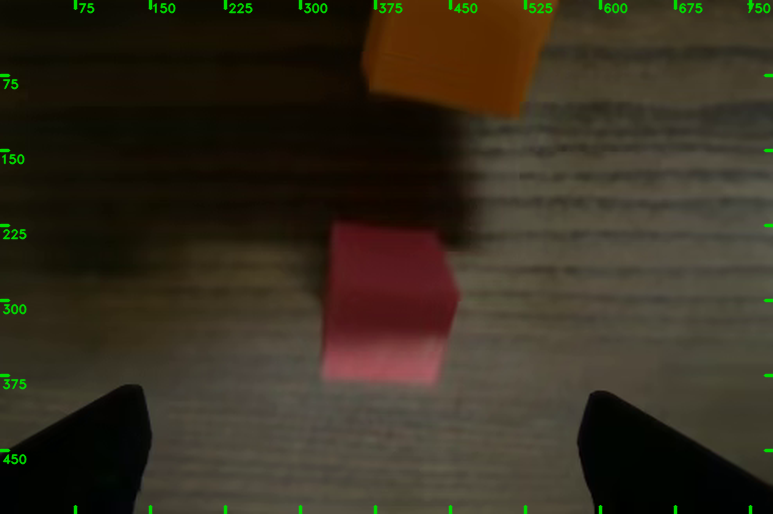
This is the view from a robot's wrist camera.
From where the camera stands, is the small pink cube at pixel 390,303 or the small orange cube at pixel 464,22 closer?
small orange cube
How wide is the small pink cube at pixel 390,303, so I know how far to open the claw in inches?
1
